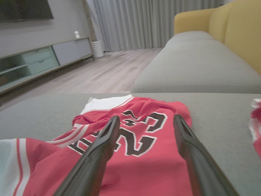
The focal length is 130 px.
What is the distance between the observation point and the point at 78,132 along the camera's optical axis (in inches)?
9.18

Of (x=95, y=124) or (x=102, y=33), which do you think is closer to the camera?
(x=95, y=124)

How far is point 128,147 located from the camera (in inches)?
7.93

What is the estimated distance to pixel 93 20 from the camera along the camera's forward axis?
11.260ft

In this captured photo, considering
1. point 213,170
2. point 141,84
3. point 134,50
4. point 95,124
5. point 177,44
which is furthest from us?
point 134,50

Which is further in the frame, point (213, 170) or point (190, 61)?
point (190, 61)

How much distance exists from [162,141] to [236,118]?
0.586 feet

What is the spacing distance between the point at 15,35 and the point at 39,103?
2228 millimetres

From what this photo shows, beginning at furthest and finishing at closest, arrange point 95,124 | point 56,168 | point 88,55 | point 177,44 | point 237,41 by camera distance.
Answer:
point 88,55
point 177,44
point 237,41
point 95,124
point 56,168

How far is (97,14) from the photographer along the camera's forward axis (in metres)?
3.64

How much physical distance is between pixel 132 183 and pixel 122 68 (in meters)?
2.07

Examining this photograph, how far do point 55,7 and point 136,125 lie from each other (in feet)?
10.61

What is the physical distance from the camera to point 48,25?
8.258ft

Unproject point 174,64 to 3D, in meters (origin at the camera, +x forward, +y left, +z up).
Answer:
(0.681, -0.225, 0.173)

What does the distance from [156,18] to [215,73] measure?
3.19m

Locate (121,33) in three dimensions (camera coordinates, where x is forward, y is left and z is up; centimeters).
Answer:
(364.5, 22.4, 167.0)

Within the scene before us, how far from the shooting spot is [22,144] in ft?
0.73

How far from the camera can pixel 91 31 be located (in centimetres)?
325.3

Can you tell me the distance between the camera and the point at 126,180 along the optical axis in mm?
160

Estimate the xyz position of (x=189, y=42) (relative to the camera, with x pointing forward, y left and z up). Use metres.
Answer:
(1.195, -0.533, 0.499)

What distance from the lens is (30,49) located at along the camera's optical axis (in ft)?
6.29

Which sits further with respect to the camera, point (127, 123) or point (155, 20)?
point (155, 20)

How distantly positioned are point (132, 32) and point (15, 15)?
229.9 centimetres
